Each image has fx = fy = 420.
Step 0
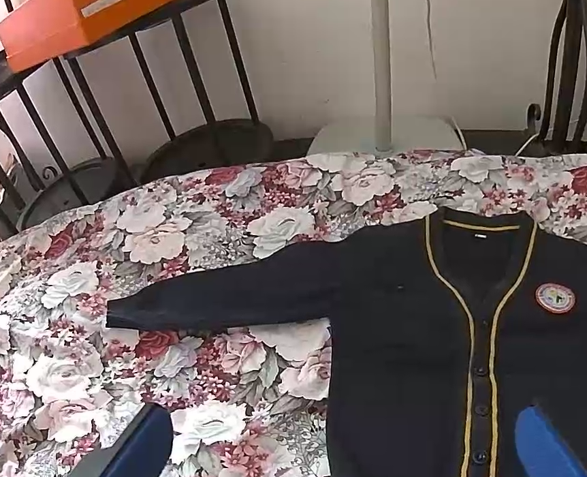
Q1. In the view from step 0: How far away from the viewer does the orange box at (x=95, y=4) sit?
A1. ~23.4 inches.

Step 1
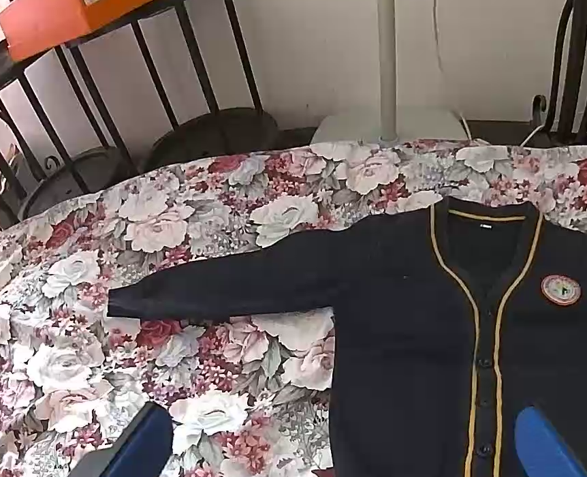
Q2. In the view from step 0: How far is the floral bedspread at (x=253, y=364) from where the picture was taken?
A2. ~18.5 inches.

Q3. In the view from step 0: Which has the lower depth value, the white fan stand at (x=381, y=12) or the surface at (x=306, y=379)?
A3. The surface at (x=306, y=379).

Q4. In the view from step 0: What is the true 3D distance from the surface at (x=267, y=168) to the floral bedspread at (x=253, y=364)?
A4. ~13.0 inches.

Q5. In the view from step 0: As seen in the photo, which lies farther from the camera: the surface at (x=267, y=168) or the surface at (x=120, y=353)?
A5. The surface at (x=267, y=168).

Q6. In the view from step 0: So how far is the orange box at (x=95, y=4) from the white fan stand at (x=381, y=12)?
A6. ~22.2 inches.

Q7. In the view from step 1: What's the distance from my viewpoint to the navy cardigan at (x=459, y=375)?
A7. ~15.6 inches.

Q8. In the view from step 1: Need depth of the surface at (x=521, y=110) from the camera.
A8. ~48.2 inches.

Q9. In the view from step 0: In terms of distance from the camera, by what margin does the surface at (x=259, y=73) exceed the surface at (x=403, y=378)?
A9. ~34.3 inches.

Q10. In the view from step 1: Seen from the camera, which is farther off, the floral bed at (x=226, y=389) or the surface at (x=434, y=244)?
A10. The surface at (x=434, y=244).

